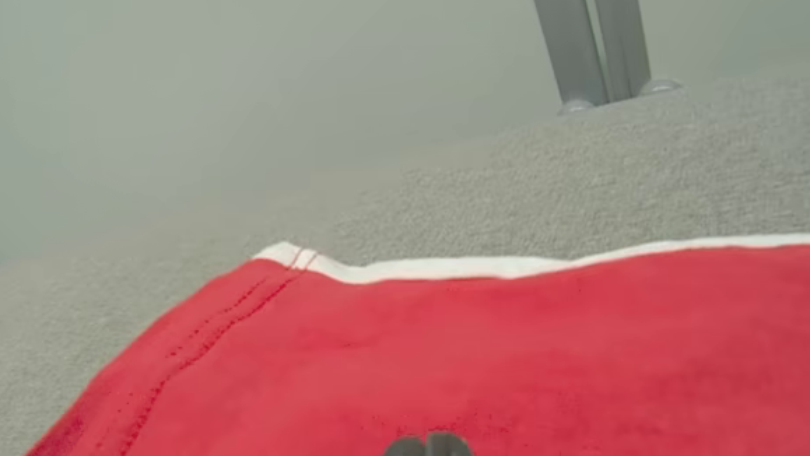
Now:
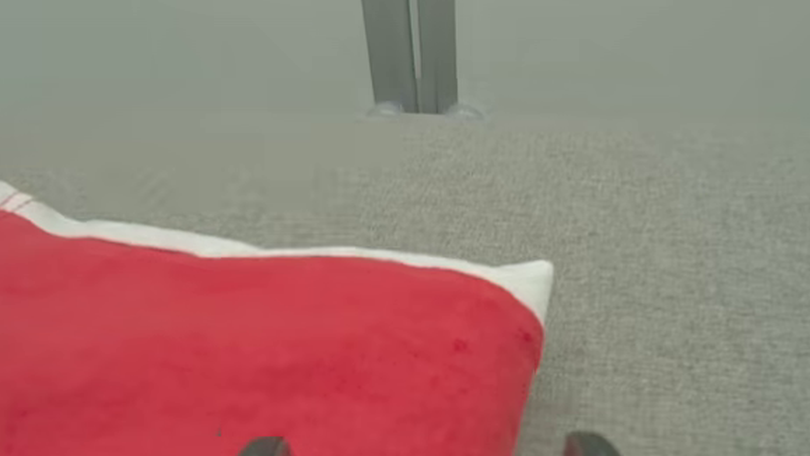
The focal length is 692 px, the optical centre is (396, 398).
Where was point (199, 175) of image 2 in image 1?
[437, 213]
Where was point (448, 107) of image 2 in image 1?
[642, 87]
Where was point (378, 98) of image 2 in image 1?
[566, 97]
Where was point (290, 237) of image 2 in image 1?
[548, 253]
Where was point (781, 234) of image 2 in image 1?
out of view
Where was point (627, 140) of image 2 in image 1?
out of view
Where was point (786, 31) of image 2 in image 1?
out of view
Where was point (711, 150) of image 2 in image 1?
out of view
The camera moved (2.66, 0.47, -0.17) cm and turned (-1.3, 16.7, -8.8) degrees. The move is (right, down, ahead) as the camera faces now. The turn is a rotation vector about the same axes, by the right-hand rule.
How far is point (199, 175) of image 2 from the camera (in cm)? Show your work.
Same point in image 1: (437, 213)
Lens distortion: small
With the camera's turn undone = (437, 213) rotated by (1.3, -16.7, 8.8) degrees = (263, 185)
Shift in x = 263 - 199 = 64 px
Pixels from centre = 263 - 396 = -133 px
Depth = (focal length * move right - pixels from centre * move ahead) / shift = (692 * 2.66 - (-133) * (-0.17)) / 64 = (1840.72 - 22.61) / 64 = 1818.11 / 64 = 28.4 cm
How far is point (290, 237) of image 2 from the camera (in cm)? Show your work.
Same point in image 1: (548, 253)
Lens distortion: small
With the camera's turn undone = (548, 253) rotated by (1.3, -16.7, 8.8) degrees = (366, 249)
Shift in x = 366 - 290 = 76 px
Pixels from centre = 366 - 396 = -30 px
Depth = (focal length * move right - pixels from centre * move ahead) / shift = (692 * 2.66 - (-30) * (-0.17)) / 76 = (1840.72 - 5.1) / 76 = 1835.62 / 76 = 24.2 cm
